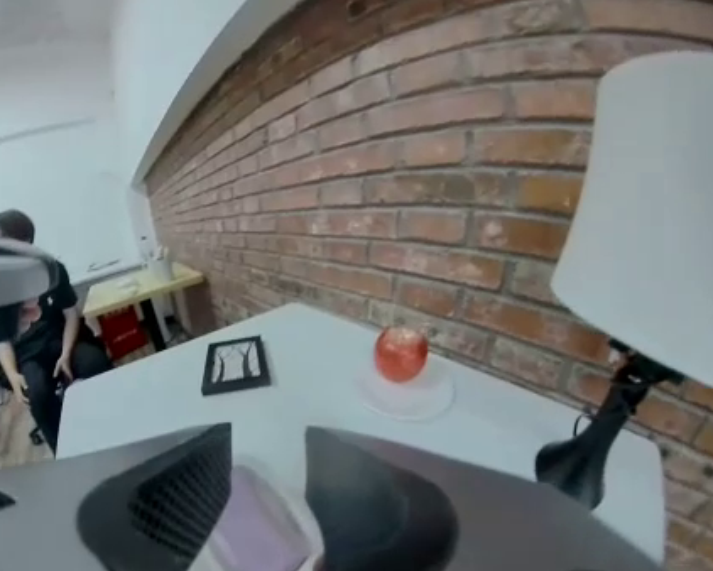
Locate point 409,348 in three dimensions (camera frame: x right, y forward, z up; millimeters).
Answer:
(69, 328, -79)

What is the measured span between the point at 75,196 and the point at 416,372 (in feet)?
8.338

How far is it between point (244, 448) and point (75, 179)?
8.147 feet

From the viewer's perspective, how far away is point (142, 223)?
165.7 cm

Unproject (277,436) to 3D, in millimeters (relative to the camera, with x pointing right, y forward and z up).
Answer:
(-76, 239, -163)

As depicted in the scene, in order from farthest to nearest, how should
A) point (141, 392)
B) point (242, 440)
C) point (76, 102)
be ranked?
1. point (76, 102)
2. point (141, 392)
3. point (242, 440)

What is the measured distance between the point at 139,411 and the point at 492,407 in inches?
17.85

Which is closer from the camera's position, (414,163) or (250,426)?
(250,426)

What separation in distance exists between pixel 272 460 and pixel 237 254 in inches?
28.37

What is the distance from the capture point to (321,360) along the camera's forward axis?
0.377m

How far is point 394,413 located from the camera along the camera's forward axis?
0.280m

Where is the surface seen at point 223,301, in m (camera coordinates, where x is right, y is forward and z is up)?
(-0.570, 1.005, -0.067)

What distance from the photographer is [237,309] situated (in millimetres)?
939

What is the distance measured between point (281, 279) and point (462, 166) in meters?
0.498

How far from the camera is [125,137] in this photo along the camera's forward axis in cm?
93.6

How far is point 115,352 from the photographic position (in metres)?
1.322

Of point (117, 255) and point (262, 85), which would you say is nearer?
point (262, 85)

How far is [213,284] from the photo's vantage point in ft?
3.384

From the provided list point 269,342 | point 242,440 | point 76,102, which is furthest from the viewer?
point 76,102

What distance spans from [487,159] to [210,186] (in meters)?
0.834

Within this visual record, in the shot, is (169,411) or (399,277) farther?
(399,277)

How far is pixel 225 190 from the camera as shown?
714mm

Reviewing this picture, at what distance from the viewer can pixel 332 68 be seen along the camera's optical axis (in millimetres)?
376
